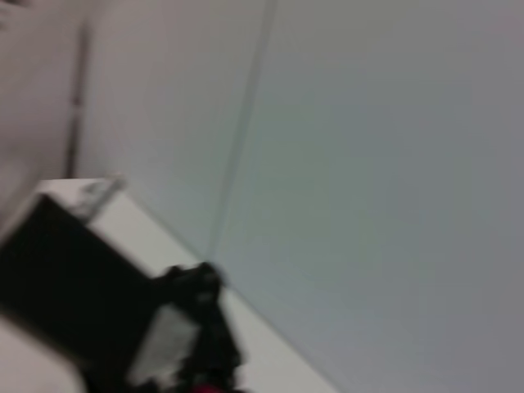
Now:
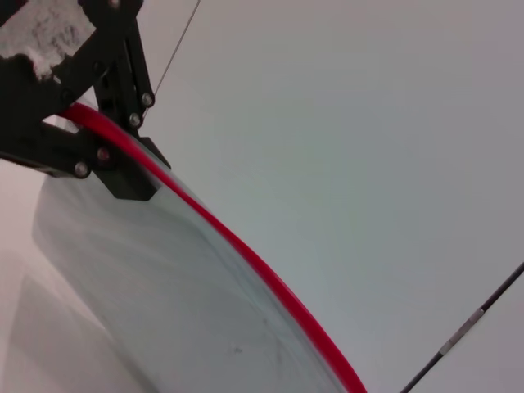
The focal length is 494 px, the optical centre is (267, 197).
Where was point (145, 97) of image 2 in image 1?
moved
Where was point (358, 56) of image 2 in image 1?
[424, 164]
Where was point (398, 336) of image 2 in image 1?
out of view
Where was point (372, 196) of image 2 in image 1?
[470, 299]
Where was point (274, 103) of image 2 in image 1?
[352, 215]
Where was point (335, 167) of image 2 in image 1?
[425, 272]
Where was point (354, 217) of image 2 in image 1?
[455, 321]
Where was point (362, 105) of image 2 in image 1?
[439, 209]
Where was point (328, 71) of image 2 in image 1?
[398, 181]
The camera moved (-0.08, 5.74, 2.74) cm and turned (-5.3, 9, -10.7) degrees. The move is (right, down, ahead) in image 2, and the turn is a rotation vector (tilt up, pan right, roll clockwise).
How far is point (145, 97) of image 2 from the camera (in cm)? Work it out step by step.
Same point in image 1: it moved, so can't triangulate
Depth by eye ≈ 13.0 cm
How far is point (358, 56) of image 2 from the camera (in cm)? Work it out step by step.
Same point in image 1: (424, 164)
Lens distortion: small
Corrected for the turn = (424, 164) rotated by (5.3, -9, 10.7) degrees = (351, 142)
Parallax in y = 142 - 56 = 86 px
Pixels from centre = 142 - 197 = -55 px
Depth = (focal length * move down - pixels from centre * move ahead) / parallax = (494 * 5.74 - (-55) * 2.74) / 86 = (2835.56 - (-150.7)) / 86 = 2986.26 / 86 = 34.7 cm
